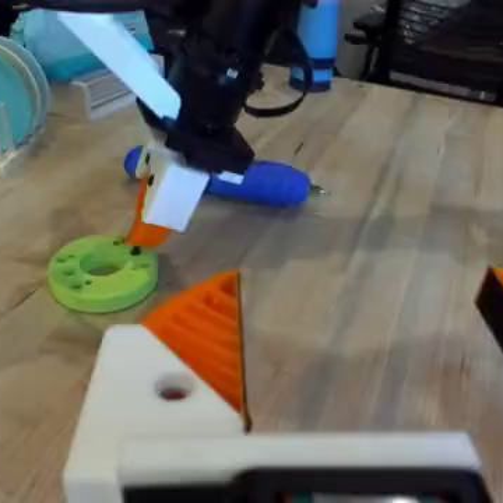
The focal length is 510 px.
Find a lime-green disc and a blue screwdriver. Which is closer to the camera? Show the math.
Lime-green disc: pixel (102, 271), depth ≈ 44.5 cm
Blue screwdriver: pixel (277, 186), depth ≈ 53.1 cm
Comparison: 44.5 < 53.1
Closer: lime-green disc
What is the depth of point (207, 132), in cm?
35.6
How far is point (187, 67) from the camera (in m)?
0.341
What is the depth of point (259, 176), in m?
0.533
